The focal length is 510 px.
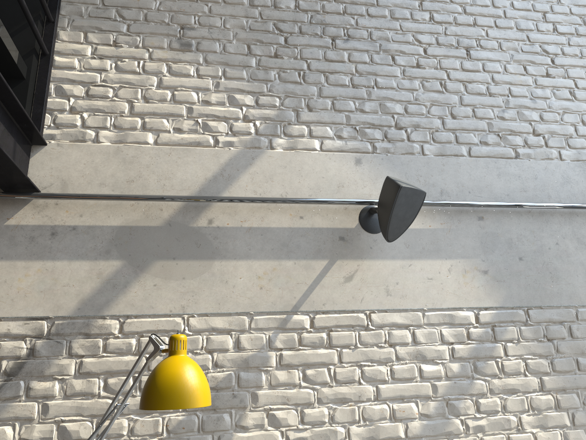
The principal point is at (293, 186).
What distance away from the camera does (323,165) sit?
253cm

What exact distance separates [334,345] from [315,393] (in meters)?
0.22

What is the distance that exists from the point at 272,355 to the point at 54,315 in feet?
3.02

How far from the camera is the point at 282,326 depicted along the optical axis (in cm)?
223

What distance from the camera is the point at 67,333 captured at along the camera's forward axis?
2071 mm

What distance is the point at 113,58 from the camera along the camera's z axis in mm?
2518

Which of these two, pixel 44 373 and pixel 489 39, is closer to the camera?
pixel 44 373

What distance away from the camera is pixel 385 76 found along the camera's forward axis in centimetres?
278

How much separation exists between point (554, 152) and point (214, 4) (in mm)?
2037

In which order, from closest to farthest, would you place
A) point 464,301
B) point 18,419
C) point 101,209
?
point 18,419, point 101,209, point 464,301

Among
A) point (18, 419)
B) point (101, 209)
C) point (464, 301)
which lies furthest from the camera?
point (464, 301)

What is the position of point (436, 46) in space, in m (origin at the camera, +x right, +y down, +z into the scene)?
(0.83, -0.81, 2.91)

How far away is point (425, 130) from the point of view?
107 inches

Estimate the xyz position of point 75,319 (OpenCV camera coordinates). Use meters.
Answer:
(-0.90, 0.55, 2.10)

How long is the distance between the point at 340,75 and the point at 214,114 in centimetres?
72

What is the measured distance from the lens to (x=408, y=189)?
7.23ft

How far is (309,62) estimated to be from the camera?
2718 mm

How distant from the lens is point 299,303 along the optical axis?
2.28 metres

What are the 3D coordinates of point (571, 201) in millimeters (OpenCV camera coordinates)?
(1500, 77, 2722)

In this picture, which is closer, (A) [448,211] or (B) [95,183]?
(B) [95,183]

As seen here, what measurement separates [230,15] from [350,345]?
5.88 feet

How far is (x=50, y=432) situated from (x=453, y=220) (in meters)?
2.00

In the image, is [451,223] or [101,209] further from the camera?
[451,223]
